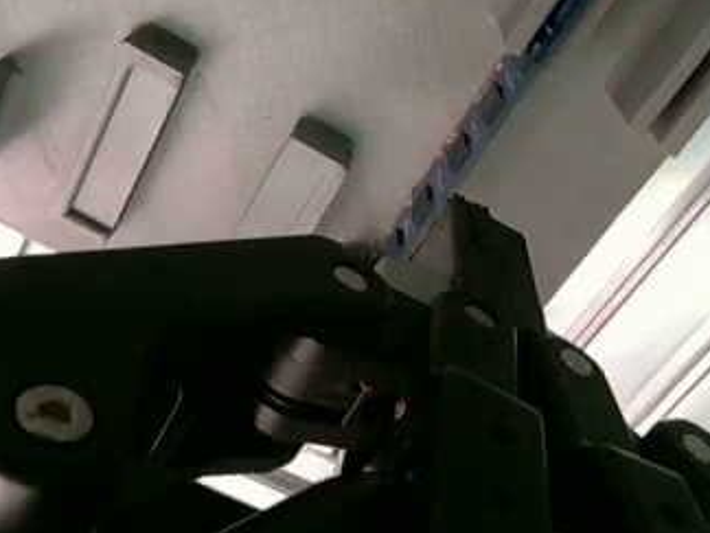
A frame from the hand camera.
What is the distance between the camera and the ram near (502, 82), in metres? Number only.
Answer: 0.214
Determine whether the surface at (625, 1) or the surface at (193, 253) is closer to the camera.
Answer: surface at (193, 253)
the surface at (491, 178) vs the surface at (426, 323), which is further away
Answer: surface at (491, 178)
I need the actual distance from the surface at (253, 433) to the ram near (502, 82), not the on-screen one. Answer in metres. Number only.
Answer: 0.132
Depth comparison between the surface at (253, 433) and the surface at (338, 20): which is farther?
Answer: surface at (338, 20)
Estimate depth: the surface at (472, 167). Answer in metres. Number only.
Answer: 0.220
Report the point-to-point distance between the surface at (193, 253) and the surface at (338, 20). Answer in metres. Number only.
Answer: 0.131
